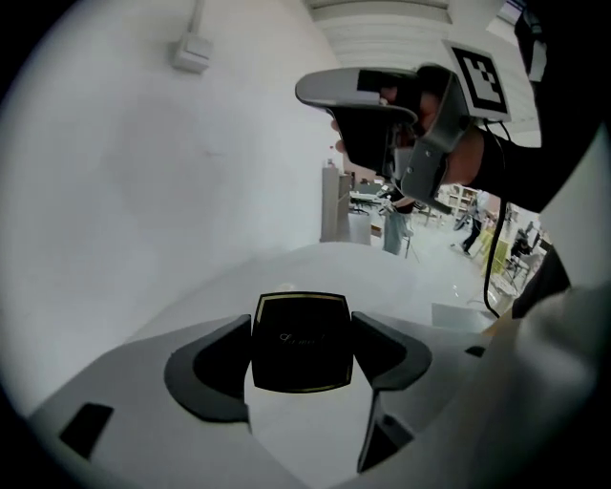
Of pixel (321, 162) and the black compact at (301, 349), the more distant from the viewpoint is pixel (321, 162).
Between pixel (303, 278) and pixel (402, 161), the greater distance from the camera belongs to pixel (303, 278).
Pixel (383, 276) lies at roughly 378 mm from the camera.
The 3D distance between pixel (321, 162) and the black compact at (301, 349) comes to 1162 mm.
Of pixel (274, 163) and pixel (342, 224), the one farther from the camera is pixel (342, 224).
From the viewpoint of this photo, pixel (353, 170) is 3946 mm away.
